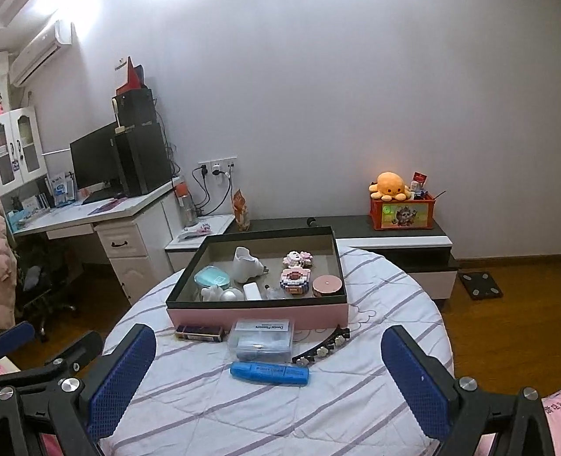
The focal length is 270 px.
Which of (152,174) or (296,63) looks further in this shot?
(152,174)

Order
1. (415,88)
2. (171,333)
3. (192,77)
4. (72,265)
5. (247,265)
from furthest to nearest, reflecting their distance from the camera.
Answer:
1. (72,265)
2. (192,77)
3. (415,88)
4. (247,265)
5. (171,333)

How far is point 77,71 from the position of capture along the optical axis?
1.342 metres

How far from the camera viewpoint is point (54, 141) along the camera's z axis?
1611 millimetres

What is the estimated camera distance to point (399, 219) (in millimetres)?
1279

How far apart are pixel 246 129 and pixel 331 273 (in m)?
1.157

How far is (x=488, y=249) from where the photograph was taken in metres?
1.449

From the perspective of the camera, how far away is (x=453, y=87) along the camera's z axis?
112.8 cm

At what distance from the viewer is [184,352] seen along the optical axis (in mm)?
358

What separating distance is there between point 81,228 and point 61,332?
2.910ft

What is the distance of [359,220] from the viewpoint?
4.754ft

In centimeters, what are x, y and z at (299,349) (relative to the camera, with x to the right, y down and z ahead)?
(2.7, 16.9, 35.0)

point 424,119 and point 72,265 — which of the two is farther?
point 72,265

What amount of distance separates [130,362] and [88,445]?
45 mm

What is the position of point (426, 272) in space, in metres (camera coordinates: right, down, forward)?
(0.711, 0.204, 1.167)

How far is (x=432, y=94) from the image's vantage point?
117.8 centimetres

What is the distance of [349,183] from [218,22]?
1201 mm

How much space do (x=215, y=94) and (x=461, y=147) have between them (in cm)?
142.9

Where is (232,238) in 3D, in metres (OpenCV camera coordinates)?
(-0.106, 0.022, 0.594)

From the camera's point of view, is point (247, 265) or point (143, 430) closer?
point (143, 430)

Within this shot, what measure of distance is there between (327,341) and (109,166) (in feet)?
5.513

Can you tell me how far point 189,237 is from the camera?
1418 millimetres

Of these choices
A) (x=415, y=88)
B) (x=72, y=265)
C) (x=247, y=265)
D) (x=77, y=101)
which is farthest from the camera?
(x=72, y=265)
